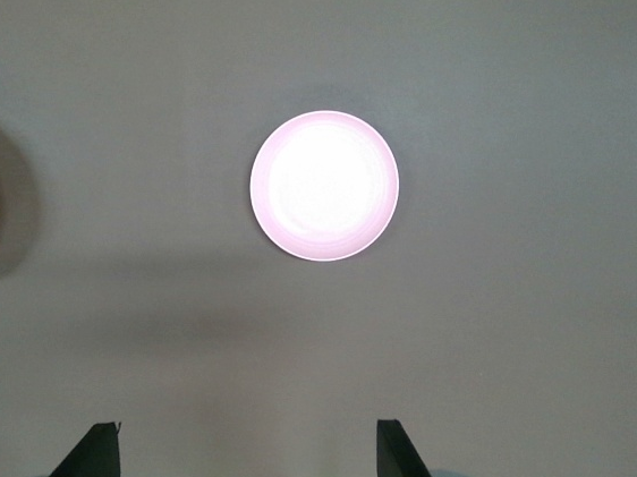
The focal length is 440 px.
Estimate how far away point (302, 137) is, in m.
0.585
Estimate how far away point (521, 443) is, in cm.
67.7
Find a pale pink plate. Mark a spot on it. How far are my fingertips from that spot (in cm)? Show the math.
Where the fingertips would meet: at (248, 428), depth ≈ 16.4 cm
Pale pink plate: at (323, 187), depth ≈ 59.9 cm
Forward = object depth − fingertip depth = 59.9 − 16.4 = 43.5 cm
Right of the fingertips ≈ 7.4 cm
Down from the fingertips ≈ -17.1 cm
Distance = √(forward² + right² + down²) = √(43.5² + 7.4² + (-17.1)²) = 47.3 cm
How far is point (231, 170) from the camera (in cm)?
60.3
